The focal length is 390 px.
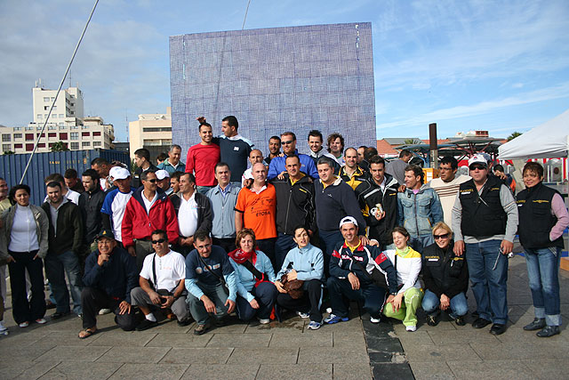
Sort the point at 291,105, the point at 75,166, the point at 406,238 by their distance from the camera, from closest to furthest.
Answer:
the point at 406,238 → the point at 291,105 → the point at 75,166

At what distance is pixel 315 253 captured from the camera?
468cm

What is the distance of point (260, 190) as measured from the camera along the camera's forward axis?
4996 mm

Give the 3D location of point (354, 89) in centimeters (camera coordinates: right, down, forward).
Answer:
(168, -242, 938)

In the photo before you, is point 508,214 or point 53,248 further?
point 53,248

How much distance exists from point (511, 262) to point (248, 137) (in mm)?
6340

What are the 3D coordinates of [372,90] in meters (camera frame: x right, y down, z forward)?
(2.09, -2.38, 9.30)

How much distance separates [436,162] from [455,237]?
287 inches

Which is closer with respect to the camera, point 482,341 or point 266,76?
point 482,341

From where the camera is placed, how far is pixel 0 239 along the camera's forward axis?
4797mm

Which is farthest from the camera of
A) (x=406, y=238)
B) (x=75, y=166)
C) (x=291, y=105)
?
(x=75, y=166)

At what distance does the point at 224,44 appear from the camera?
980 centimetres

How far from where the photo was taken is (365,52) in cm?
933

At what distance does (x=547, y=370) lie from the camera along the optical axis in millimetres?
3193

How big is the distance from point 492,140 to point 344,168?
66.5 ft

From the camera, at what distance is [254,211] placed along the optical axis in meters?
4.94

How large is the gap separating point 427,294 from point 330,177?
1753mm

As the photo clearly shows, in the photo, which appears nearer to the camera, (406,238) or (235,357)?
(235,357)

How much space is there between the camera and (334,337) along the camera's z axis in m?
4.09

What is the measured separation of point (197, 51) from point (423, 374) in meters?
8.96

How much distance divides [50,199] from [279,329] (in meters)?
3.45

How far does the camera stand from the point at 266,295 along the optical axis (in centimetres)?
459

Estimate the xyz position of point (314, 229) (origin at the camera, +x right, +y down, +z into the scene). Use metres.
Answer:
(0.39, 0.51, 5.11)
